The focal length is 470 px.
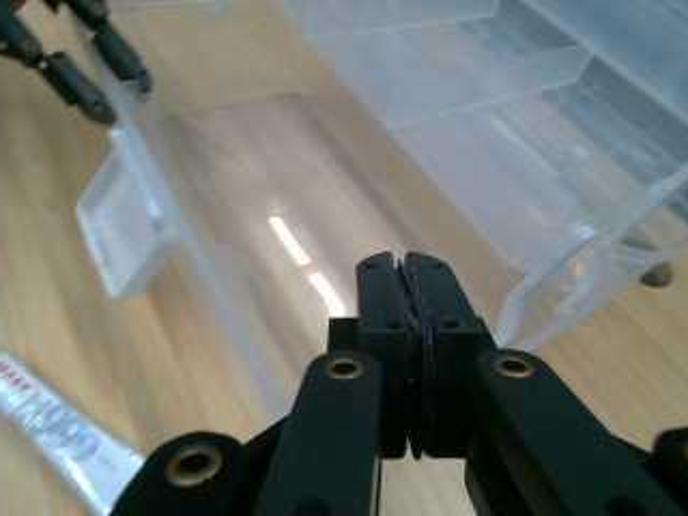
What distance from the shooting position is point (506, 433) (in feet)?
0.198

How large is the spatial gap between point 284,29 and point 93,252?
357 millimetres

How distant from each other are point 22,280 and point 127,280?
107mm

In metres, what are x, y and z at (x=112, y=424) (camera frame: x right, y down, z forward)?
(-0.119, 0.086, 0.244)

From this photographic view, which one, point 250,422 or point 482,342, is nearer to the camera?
point 482,342

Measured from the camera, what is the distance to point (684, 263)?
1.270 feet

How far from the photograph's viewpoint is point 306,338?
11.39 inches

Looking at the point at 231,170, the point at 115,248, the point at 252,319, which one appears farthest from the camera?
the point at 231,170

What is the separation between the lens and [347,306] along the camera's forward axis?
30.8cm

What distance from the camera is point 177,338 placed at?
0.909ft

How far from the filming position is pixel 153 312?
0.933 feet

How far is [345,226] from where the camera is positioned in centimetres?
34.5

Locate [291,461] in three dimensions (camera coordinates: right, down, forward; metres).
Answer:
(-0.006, 0.023, 0.054)

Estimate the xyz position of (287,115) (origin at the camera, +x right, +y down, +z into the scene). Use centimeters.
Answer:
(-4.9, -12.5, 41.1)

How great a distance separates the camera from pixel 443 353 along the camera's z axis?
7.9 cm

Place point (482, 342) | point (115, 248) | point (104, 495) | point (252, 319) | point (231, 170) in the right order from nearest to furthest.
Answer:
point (482, 342)
point (104, 495)
point (115, 248)
point (252, 319)
point (231, 170)

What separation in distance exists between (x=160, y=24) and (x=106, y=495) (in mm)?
428

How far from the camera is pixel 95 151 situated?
1.160 ft

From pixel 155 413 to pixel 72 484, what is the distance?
4.7 cm

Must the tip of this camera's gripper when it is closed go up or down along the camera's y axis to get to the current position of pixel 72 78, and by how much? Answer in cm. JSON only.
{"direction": "up", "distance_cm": 10.0}

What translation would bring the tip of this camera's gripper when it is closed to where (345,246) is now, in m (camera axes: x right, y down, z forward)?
(-0.012, -0.015, 0.224)

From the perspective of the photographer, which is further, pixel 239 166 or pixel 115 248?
pixel 239 166

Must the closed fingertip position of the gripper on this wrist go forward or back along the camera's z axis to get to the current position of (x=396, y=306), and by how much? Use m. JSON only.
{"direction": "back", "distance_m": 0.024}

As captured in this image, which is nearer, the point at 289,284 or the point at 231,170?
the point at 289,284

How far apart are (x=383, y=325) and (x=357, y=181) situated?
0.989 ft

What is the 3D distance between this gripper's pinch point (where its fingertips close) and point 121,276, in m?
0.169
